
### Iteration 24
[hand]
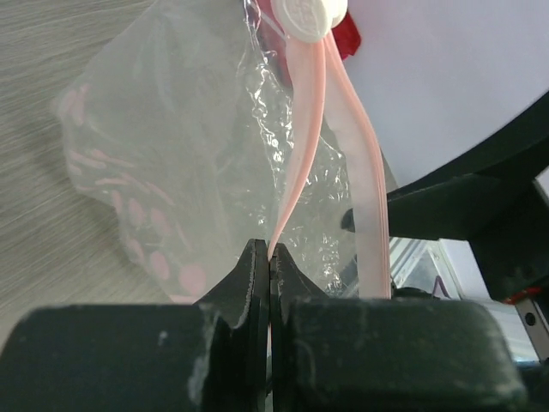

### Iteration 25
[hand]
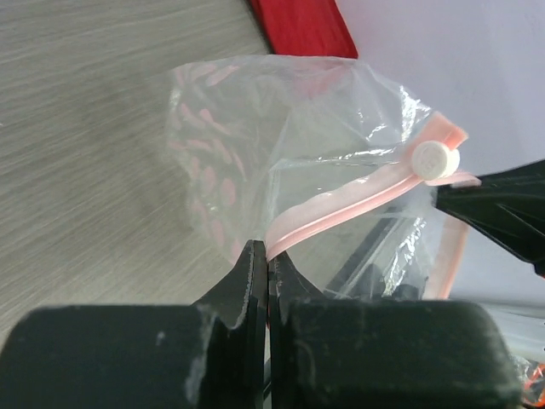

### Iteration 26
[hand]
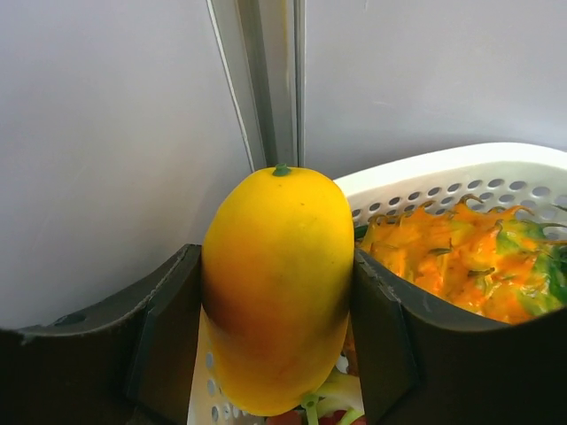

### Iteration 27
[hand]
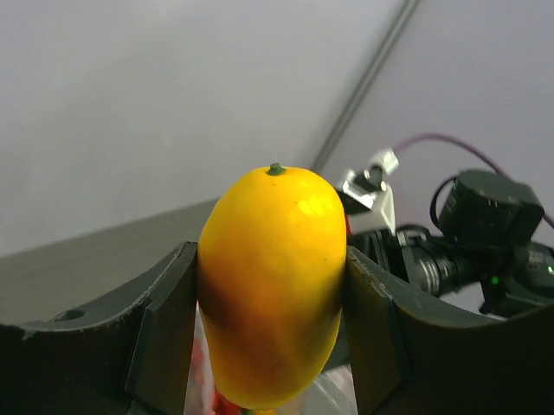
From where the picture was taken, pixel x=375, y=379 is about 97mm away.
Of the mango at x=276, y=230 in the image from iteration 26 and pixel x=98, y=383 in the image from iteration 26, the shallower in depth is pixel x=98, y=383 in the image from iteration 26.
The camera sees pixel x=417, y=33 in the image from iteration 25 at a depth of 626mm.
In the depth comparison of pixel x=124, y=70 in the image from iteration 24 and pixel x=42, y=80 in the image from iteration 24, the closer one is pixel x=42, y=80 in the image from iteration 24.
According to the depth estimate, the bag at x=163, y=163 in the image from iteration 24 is 429mm from the camera.
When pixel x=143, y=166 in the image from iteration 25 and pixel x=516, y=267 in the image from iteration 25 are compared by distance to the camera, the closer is pixel x=143, y=166 in the image from iteration 25.
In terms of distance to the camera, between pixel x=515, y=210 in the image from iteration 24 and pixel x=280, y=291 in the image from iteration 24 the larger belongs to pixel x=515, y=210 in the image from iteration 24.
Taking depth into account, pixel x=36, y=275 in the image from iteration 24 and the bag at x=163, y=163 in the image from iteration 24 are 184mm apart.
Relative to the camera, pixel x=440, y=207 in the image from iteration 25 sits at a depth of 225mm.
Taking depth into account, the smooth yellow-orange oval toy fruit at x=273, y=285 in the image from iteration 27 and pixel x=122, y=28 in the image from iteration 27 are 444mm apart.
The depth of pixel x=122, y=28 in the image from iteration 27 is 421mm.
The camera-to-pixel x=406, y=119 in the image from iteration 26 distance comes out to 197mm.
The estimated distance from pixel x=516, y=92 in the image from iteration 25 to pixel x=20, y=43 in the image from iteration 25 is 728mm.
